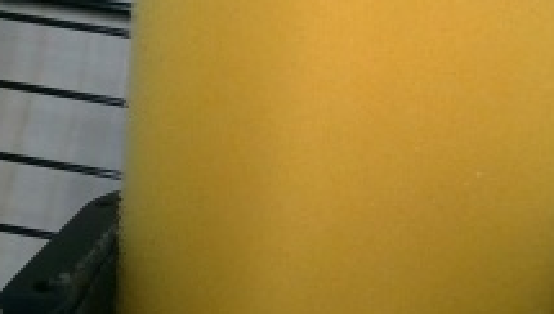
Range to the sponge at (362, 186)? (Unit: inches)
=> Approx. 2.7 in
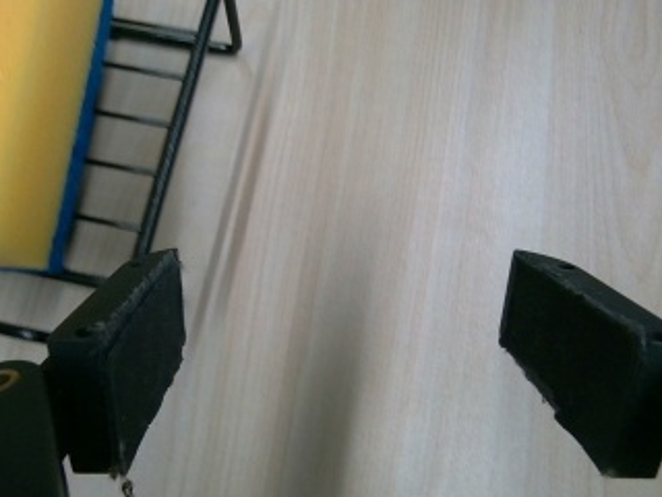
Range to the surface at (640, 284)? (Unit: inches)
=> Approx. 6.9 in
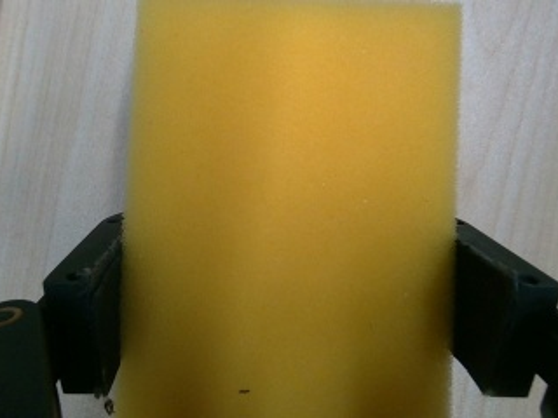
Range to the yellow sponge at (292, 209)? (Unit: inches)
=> Approx. 2.7 in
